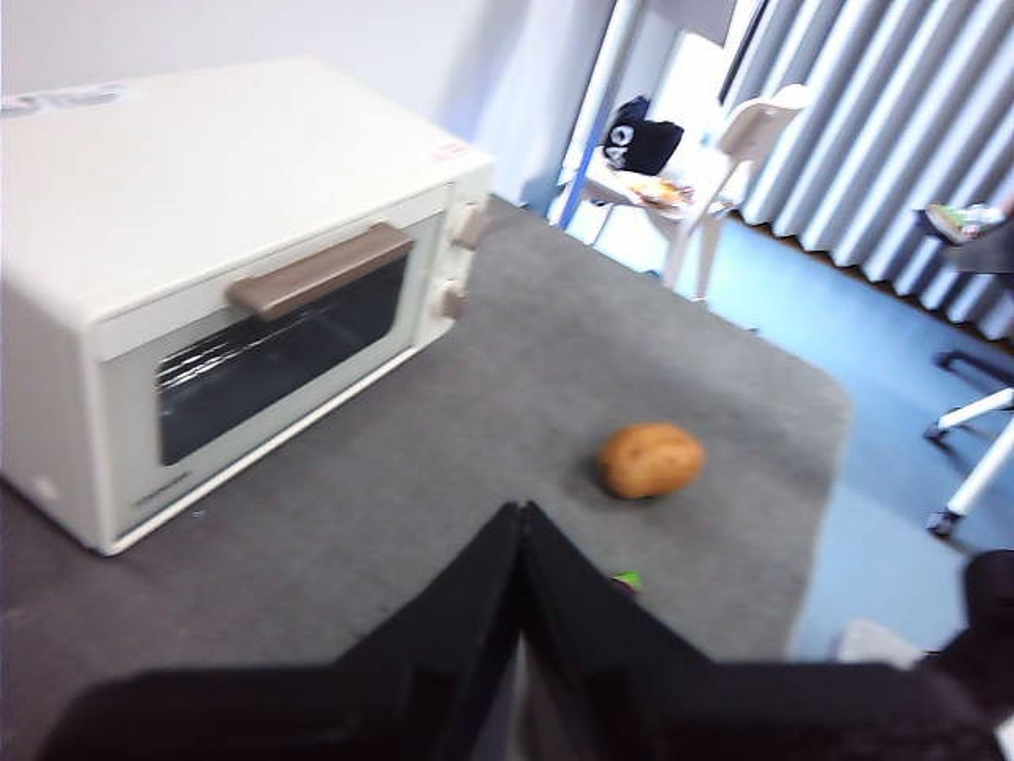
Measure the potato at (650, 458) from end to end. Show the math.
Actual size ≈ 9.6 cm
Endpoints: (601, 466), (706, 450)
Size in pixels = √((706 - 601)² + (466 - 450)²) = 106 px
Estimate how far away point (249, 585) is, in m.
0.461
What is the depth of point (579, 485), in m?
0.614
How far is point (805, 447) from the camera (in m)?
0.753
